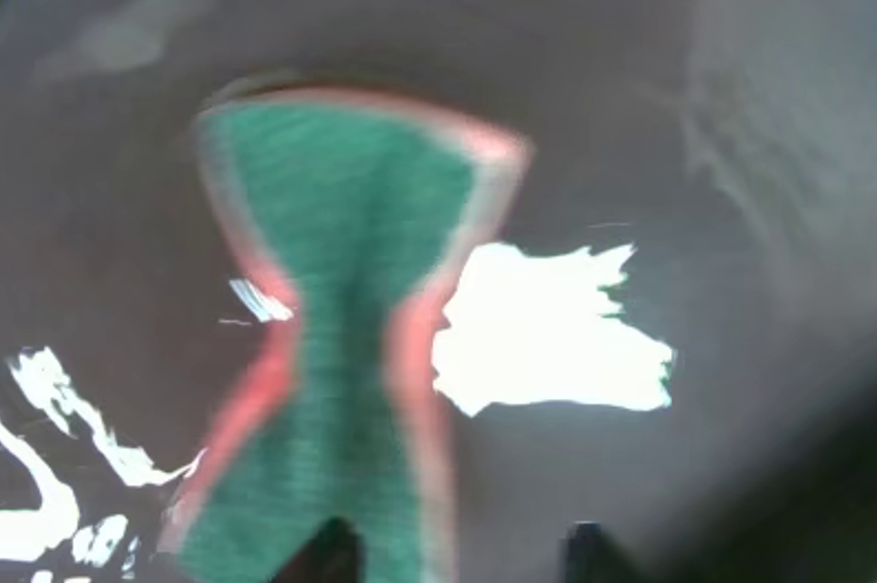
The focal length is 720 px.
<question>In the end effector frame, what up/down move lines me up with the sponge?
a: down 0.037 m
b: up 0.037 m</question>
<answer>b</answer>
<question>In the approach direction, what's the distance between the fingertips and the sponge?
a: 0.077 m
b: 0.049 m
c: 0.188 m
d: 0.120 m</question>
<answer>b</answer>
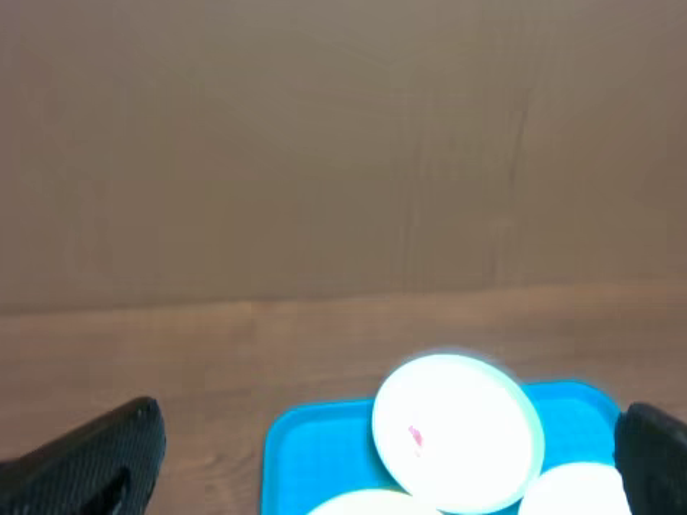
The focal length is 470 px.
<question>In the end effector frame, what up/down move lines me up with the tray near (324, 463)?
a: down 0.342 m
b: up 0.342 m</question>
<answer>a</answer>
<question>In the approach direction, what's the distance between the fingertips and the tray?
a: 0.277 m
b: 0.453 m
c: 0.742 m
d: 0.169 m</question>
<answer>a</answer>
